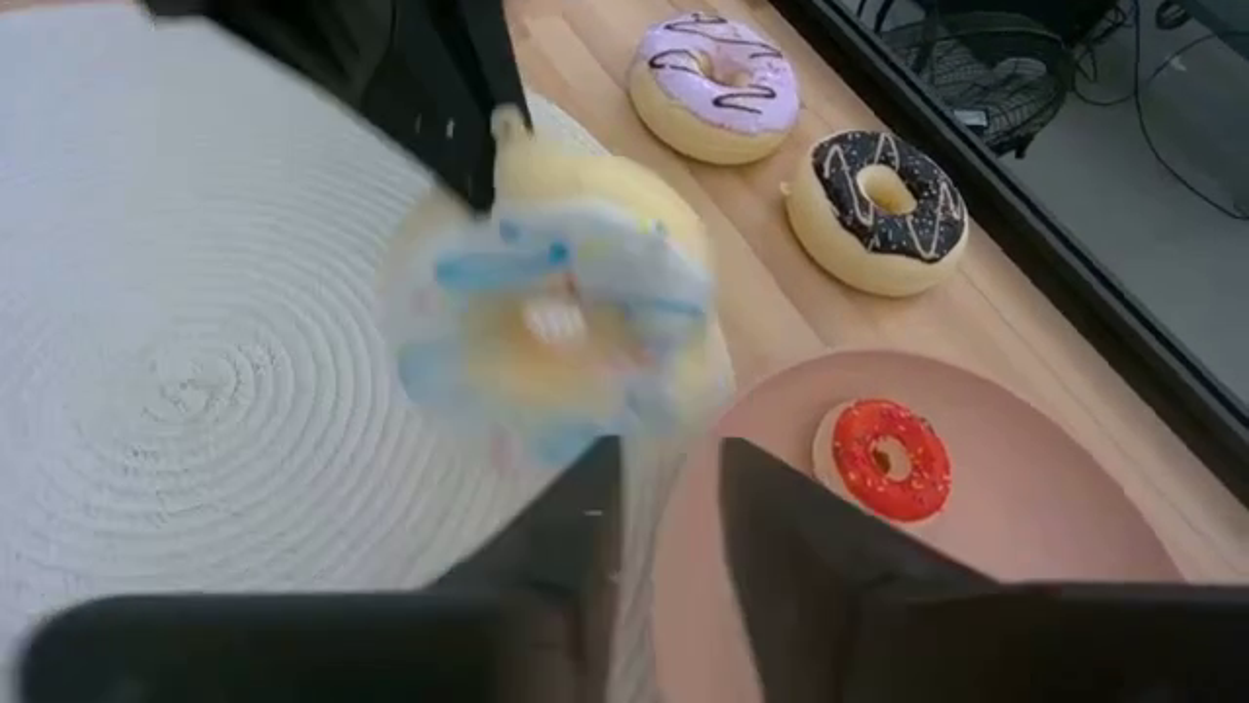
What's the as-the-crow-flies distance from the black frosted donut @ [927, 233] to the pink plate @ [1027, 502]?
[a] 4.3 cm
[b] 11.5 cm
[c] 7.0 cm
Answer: b
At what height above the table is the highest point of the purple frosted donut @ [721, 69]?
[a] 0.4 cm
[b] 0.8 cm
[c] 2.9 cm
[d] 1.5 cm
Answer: c
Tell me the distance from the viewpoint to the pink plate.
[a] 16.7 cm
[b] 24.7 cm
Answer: b
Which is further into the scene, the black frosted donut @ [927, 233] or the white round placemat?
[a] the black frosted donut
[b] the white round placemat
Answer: a
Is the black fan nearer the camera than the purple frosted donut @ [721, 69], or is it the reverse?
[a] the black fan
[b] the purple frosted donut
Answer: b
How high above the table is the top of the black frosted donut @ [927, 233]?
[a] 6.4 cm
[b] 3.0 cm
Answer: b
